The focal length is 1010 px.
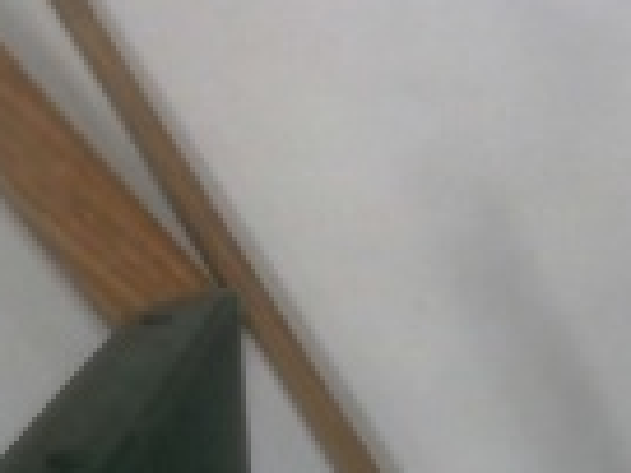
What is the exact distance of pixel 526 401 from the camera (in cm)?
16.2

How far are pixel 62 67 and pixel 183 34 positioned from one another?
0.82 inches

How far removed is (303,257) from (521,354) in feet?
0.129

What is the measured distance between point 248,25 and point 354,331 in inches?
2.15

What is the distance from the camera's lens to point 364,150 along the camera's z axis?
170mm

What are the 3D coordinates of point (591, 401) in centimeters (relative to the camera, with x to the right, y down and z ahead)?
(4.6, 2.7, 16.1)

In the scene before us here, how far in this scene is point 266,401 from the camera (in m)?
0.167

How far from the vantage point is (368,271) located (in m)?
0.167

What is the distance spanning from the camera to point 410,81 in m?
0.170

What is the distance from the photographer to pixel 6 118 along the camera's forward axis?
166 millimetres

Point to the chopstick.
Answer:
[257, 308]

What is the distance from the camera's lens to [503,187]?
0.546 feet

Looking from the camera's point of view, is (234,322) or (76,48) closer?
(234,322)

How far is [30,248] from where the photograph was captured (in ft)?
0.571

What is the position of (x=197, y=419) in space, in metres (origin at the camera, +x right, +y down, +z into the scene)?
(-0.010, 0.016, 0.087)

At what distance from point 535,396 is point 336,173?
0.050m
